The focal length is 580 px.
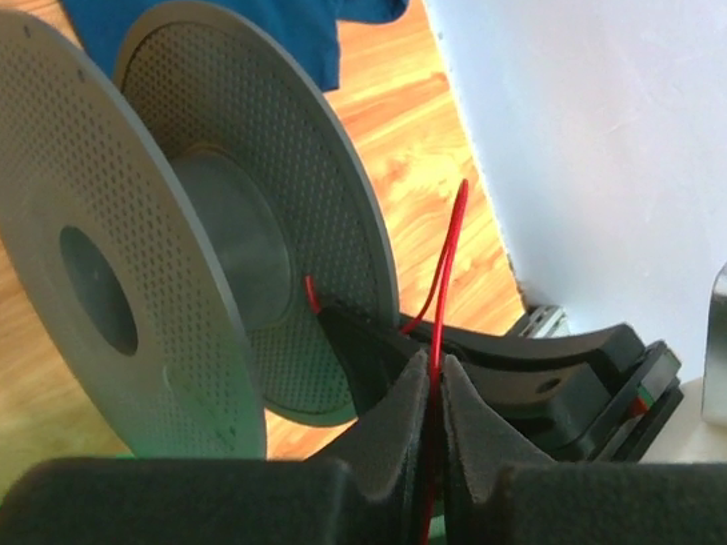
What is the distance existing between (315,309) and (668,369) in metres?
0.133

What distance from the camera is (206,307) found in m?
0.179

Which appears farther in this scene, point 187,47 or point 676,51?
point 676,51

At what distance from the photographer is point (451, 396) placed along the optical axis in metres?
0.106

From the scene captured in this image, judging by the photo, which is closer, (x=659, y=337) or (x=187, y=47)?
(x=187, y=47)

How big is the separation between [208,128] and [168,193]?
7.5 cm

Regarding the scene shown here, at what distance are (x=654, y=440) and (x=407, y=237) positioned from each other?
1.156 ft

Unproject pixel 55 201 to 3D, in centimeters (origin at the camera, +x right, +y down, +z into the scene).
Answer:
(-10.8, -2.5, 21.8)

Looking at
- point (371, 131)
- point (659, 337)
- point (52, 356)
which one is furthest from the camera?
point (659, 337)

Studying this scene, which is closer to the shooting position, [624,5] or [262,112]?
[262,112]

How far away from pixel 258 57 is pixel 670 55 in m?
0.379

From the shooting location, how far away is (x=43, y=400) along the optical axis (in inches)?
12.71

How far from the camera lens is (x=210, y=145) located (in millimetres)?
234

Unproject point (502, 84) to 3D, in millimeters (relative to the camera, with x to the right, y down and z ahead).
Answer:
(134, -181, 547)

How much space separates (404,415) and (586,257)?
0.545m

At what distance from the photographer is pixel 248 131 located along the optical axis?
218 millimetres

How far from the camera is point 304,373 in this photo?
25.4 cm

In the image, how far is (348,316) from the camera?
21.9 centimetres

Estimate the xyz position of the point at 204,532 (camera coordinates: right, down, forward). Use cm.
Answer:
(-0.9, 1.4, 3.2)

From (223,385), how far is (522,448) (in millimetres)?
127

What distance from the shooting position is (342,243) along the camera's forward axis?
0.216 m

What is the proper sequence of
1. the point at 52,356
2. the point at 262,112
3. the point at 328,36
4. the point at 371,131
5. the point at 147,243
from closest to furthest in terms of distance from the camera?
the point at 147,243 → the point at 262,112 → the point at 52,356 → the point at 328,36 → the point at 371,131

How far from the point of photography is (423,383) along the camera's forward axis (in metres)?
0.115
